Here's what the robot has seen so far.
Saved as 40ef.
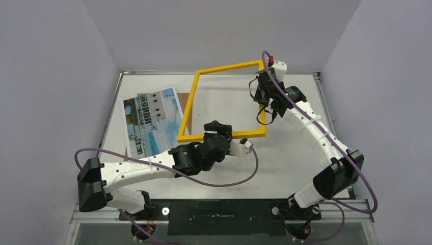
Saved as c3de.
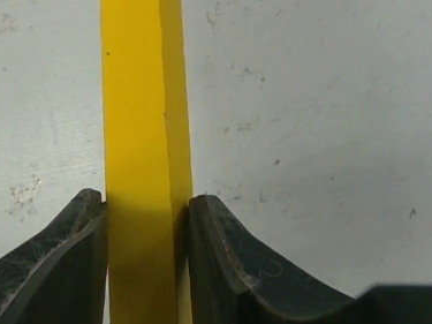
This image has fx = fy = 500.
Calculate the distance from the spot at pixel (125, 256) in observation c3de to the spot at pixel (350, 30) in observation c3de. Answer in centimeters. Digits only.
31.9

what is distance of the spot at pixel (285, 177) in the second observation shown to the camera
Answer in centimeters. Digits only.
39.3

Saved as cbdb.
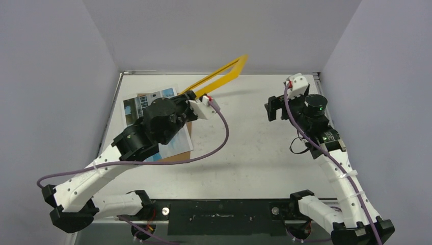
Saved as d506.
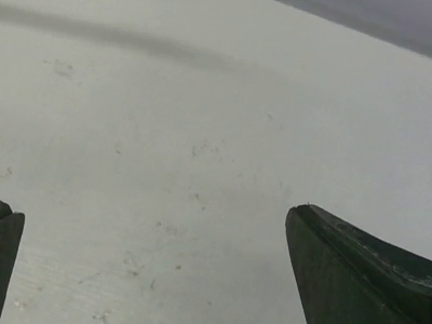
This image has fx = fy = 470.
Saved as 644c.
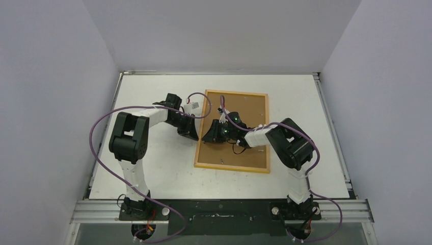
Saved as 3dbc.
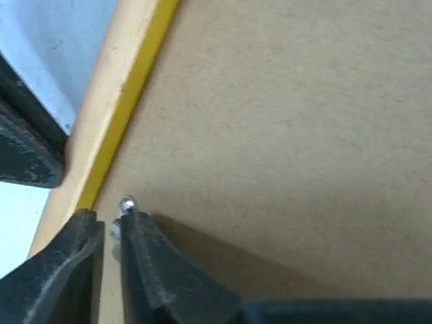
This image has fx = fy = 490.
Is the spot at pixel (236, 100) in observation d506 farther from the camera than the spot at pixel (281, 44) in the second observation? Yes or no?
yes

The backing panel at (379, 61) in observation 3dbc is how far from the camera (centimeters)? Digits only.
10.3

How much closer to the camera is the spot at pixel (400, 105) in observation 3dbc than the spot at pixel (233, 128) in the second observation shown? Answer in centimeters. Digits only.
29.1

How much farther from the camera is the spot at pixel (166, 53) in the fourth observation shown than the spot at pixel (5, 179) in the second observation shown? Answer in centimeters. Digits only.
14.7

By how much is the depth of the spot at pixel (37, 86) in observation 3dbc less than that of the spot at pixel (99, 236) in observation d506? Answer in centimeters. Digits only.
24.1

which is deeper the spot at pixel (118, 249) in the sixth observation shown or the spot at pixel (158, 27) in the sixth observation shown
spot at pixel (118, 249) in the sixth observation shown

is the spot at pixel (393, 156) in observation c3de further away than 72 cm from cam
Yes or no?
no

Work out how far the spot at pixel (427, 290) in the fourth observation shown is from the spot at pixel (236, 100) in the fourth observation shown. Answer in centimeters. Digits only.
45.8

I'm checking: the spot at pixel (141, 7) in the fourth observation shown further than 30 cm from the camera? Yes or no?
yes

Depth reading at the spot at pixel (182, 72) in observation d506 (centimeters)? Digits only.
53.3

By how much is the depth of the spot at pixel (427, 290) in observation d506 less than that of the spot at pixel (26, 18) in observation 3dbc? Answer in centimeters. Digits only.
11.4

